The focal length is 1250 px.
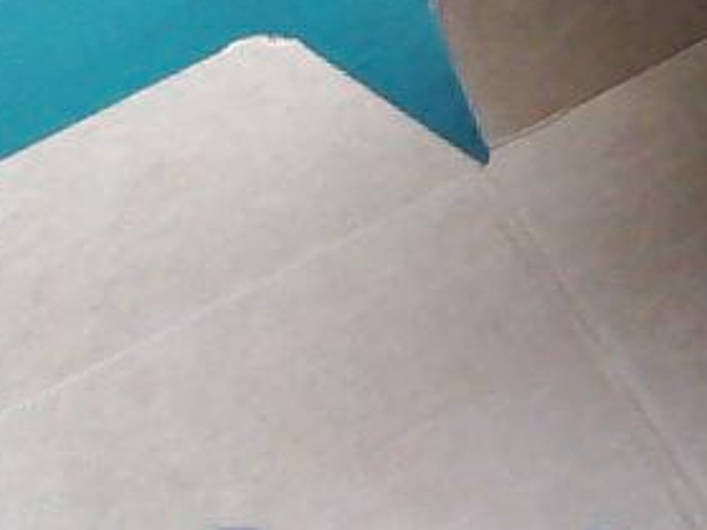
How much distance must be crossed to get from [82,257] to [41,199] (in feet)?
0.10

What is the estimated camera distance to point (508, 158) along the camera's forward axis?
0.32 meters

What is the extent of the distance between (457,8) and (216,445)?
0.12 meters

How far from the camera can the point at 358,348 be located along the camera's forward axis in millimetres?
301

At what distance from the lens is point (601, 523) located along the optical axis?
0.837 feet

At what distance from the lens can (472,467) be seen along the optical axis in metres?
0.27

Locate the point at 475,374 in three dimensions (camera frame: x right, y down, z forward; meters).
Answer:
(0.028, 0.025, 0.286)

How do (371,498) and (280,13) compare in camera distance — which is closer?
(371,498)

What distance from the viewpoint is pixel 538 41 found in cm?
31.2

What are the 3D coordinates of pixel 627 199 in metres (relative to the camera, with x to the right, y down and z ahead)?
(0.066, -0.016, 0.298)

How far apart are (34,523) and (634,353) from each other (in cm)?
14.9

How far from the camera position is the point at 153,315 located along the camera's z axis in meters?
0.33

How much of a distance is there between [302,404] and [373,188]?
64 millimetres

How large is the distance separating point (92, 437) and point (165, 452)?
23 millimetres

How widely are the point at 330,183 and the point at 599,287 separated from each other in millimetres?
84

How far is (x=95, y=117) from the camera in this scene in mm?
385

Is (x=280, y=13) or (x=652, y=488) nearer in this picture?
(x=652, y=488)

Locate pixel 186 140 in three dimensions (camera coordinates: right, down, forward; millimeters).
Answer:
(-48, -36, 365)

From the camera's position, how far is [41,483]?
0.31 meters

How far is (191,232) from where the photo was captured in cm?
34.3
